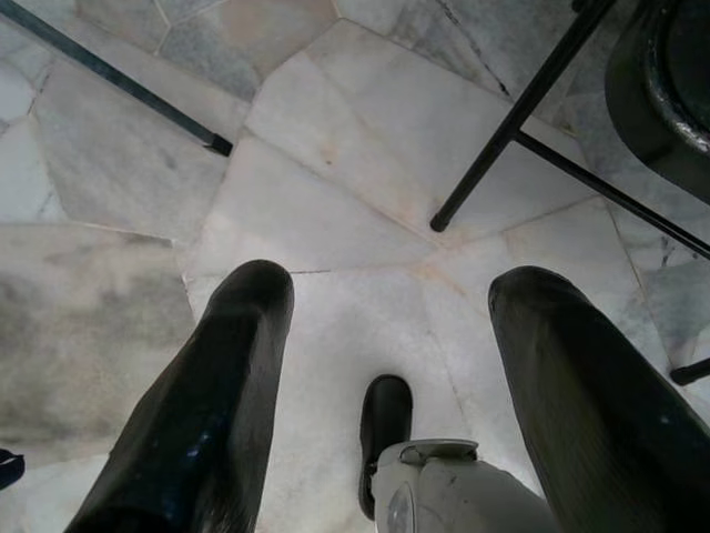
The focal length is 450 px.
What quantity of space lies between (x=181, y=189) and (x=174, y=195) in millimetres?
14

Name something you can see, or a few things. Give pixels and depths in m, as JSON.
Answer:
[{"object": "marble floor", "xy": [334, 212], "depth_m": 0.678}]

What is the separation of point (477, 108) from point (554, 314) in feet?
2.267

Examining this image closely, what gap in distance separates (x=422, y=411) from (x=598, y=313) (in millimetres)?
602

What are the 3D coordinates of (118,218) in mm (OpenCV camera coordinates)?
(-363, -72, 672)

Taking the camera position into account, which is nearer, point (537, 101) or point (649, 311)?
point (537, 101)

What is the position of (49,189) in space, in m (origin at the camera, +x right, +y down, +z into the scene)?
(-0.469, -0.117, 0.675)

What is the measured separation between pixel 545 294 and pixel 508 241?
2.046 ft

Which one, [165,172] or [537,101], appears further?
[165,172]

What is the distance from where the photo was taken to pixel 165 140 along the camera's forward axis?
0.685m

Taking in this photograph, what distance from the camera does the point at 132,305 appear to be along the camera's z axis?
2.166 feet

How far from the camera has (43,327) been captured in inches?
25.84

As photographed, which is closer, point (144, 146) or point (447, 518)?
point (447, 518)

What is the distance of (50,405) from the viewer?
2.123 ft

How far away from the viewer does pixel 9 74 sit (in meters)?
0.692

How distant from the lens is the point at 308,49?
0.706 meters

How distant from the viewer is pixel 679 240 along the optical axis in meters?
0.517

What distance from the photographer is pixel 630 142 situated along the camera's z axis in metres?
0.302
